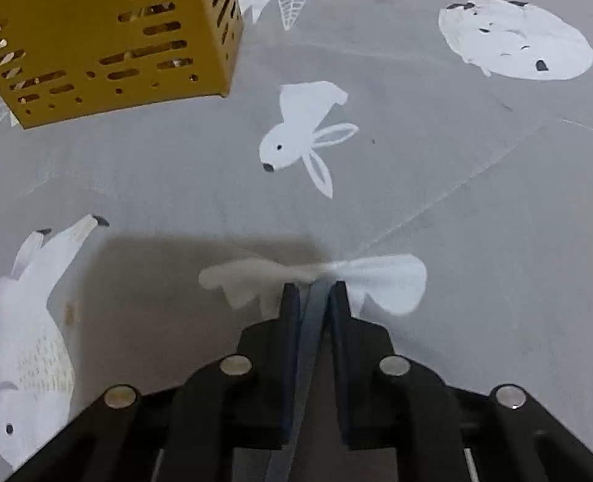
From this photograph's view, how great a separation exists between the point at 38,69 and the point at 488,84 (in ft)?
0.797

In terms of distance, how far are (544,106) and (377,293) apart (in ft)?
0.431

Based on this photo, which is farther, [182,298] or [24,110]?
[24,110]

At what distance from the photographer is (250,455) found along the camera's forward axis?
0.107m

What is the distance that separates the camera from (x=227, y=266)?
138 mm

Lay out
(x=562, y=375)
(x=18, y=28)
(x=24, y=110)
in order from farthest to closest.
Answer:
(x=24, y=110) > (x=18, y=28) > (x=562, y=375)

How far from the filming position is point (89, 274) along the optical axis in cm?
14.2

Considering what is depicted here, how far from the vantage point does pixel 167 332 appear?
0.128 metres

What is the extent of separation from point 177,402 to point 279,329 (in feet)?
0.123

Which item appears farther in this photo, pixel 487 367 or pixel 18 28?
pixel 18 28

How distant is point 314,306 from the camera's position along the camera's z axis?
5.01 inches

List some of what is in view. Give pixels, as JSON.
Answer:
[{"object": "thin pale-blue utensil", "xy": [295, 405]}]

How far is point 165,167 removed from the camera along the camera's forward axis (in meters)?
0.163

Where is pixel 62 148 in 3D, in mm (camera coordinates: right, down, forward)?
(-133, -48, 180)

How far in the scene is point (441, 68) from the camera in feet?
0.559

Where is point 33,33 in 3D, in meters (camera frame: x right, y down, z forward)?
(-0.138, -0.100, 0.138)

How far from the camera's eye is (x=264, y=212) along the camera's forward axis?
0.146 metres

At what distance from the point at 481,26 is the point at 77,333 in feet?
0.874
